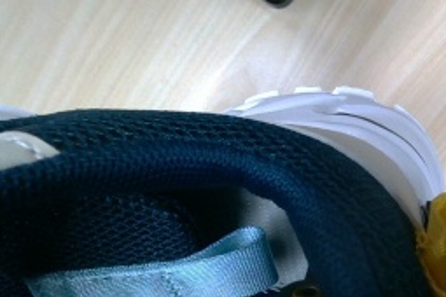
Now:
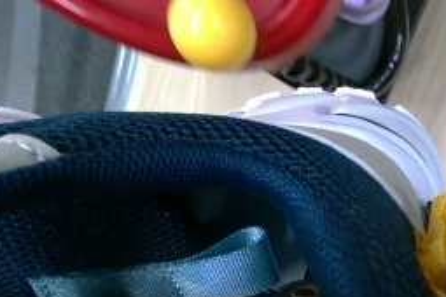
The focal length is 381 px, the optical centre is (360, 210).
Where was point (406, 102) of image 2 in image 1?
[326, 5]
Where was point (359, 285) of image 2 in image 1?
moved
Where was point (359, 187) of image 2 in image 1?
on the gripper
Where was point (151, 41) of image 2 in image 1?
out of view
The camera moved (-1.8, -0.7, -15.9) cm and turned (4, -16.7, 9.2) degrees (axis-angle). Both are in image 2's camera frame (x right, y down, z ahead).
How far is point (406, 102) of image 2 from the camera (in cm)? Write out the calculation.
Match in image 1: (326, 5)
Lens distortion: small
Corrected for the turn = (326, 5) rotated by (-4, 16.7, -9.2) degrees = (407, 36)
Shift in y = 36 − 102 = -66 px
Pixels from centre = 36 − 210 = -174 px
Depth = (focal length × move down − pixels from centre × move ahead) ÷ shift = (381 × (-0.7) − (-174) × (-15.9)) ÷ (-66) = (-266.7 − 2766.6) ÷ (-66) = -3033.3 ÷ (-66) = 46.0 cm
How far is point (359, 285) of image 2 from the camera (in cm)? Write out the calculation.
Match in image 1: it moved, so can't triangulate
Depth ≈ 6.7 cm
